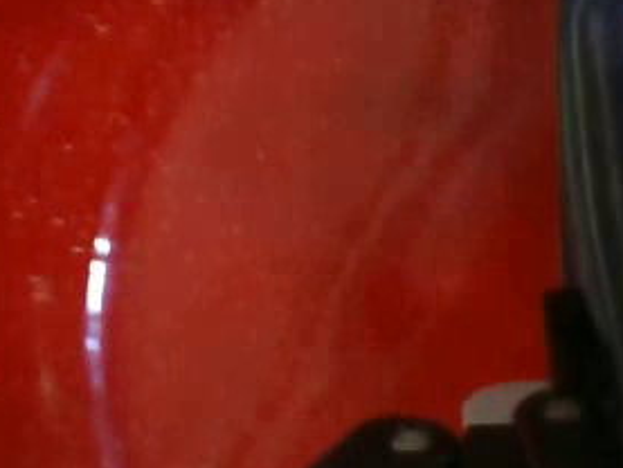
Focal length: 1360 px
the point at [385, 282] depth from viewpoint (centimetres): 26
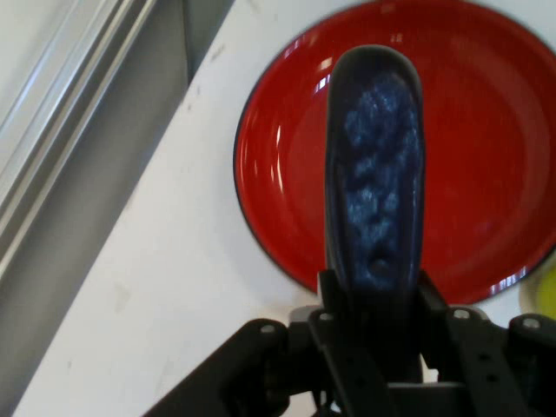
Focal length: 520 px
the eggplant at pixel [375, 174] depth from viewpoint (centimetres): 15
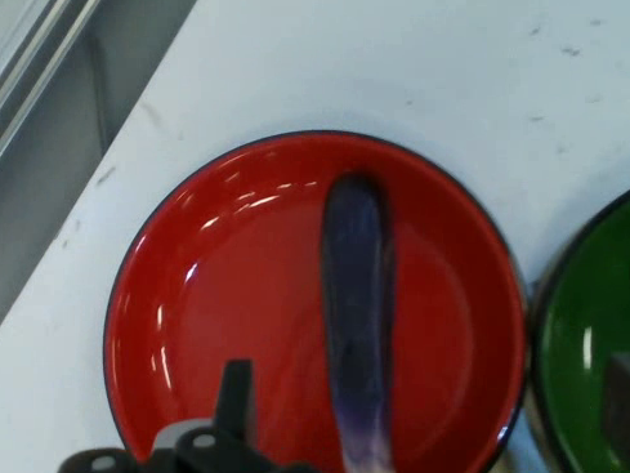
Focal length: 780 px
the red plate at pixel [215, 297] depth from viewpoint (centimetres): 49
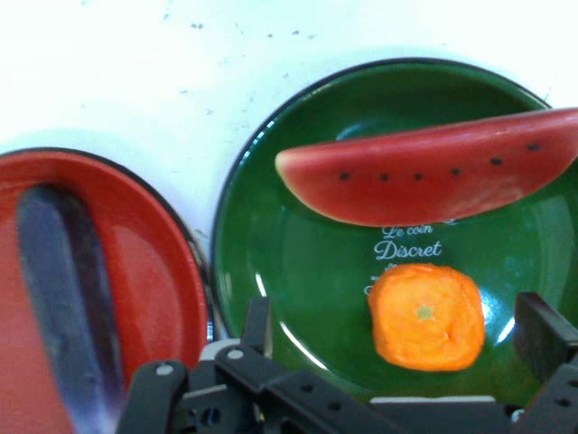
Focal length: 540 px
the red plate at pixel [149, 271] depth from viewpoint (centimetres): 36
